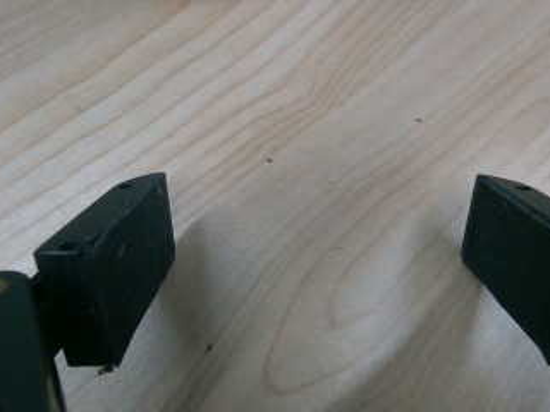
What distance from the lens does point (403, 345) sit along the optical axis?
9.0 centimetres

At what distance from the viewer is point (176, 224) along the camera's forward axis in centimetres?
10.6

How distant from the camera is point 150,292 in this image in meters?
0.082

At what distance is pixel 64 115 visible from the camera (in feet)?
0.402

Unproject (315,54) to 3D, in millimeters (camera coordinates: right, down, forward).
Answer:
(14, -54, 130)

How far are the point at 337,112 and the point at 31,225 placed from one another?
3.79 inches

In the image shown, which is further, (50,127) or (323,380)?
(50,127)

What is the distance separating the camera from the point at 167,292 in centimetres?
9.8

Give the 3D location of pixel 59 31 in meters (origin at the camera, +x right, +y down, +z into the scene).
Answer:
(-0.078, -0.064, 0.138)

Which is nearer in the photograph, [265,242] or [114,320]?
[114,320]

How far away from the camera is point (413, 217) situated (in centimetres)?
10.4

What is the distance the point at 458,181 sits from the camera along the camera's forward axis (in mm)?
108

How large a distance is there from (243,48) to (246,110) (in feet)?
0.090

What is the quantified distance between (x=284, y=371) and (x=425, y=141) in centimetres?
7.9

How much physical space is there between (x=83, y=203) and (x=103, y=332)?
0.055 m

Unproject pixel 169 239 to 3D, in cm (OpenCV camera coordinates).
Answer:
(-2.6, 0.8, 9.5)

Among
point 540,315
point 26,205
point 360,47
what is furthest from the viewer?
point 360,47

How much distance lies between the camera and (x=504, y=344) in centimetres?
8.9

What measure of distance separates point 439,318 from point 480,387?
0.017m

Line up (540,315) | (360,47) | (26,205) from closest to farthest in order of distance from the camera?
(540,315)
(26,205)
(360,47)

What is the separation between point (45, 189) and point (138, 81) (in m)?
0.046

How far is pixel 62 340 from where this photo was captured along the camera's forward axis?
0.066 m

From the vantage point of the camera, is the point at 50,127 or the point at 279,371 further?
the point at 50,127
